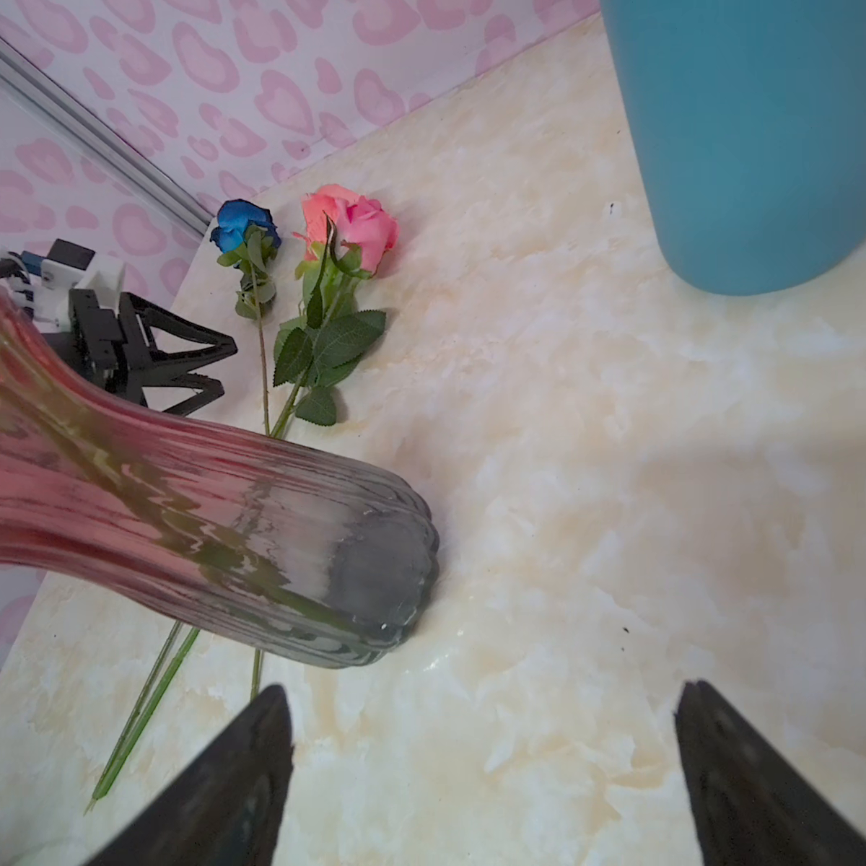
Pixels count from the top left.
lateral/vertical alignment correction for the blue vase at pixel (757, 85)
Answer in inches.
=> Translate 3.6 inches right and 4.4 inches up.
how much to nudge the hand left or right for the pink rose
Answer in inches.
=> Best guess: 3.3 inches left.
In the gripper's frame of reference, is the pink rose up or down from the jaws' axis, and how much? Answer in inches.
=> Roughly 2.1 inches up.
